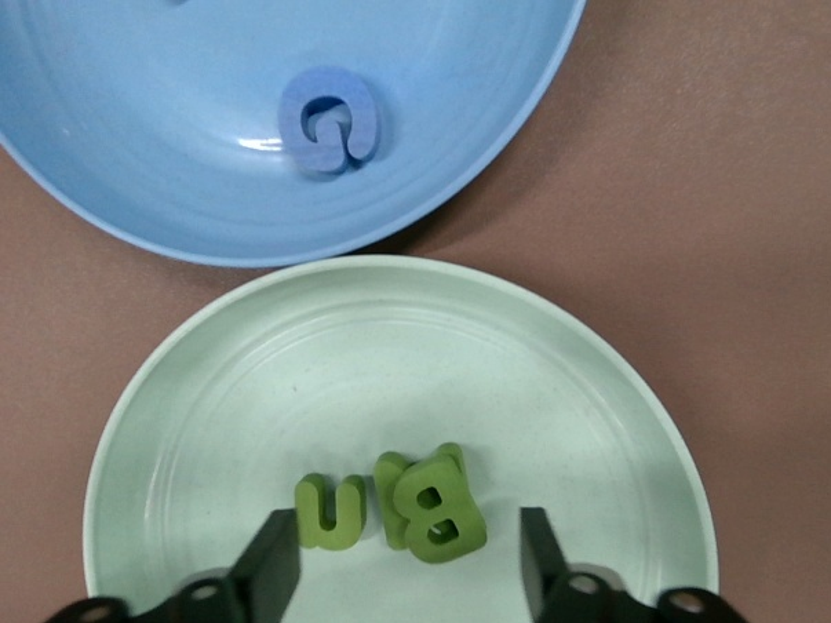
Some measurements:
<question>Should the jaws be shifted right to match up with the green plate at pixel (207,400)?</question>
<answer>no</answer>
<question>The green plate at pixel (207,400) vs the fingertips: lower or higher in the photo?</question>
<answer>higher</answer>
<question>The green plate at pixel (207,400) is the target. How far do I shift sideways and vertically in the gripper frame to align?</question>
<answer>left: 7.0cm and up: 3.5cm</answer>
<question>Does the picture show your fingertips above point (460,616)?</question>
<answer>yes</answer>
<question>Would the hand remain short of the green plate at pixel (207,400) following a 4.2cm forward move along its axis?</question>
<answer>no</answer>
